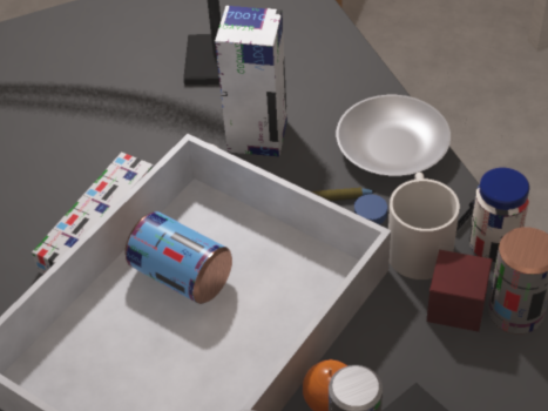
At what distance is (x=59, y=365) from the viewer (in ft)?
4.028

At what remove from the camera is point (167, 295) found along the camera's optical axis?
1287 millimetres

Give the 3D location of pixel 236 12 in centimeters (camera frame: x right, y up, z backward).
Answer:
(-4.7, 24.0, -133.6)

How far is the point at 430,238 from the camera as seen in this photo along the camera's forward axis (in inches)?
48.50

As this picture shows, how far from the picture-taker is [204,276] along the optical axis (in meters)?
1.230

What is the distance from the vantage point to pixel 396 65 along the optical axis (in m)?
2.823

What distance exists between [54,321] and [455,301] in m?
0.471

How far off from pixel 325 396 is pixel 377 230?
21.8cm

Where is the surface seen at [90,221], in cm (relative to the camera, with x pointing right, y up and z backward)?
(-22.5, -2.0, -132.1)

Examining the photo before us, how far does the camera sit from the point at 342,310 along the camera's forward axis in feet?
3.983

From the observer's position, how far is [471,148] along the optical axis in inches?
102.76

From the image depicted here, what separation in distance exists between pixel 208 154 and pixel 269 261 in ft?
0.520

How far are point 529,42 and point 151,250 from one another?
1.870 meters

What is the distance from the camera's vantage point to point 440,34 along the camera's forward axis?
9.509 ft

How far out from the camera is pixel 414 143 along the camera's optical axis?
1436 mm

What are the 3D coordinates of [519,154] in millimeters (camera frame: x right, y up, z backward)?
(598, 125, -2590)
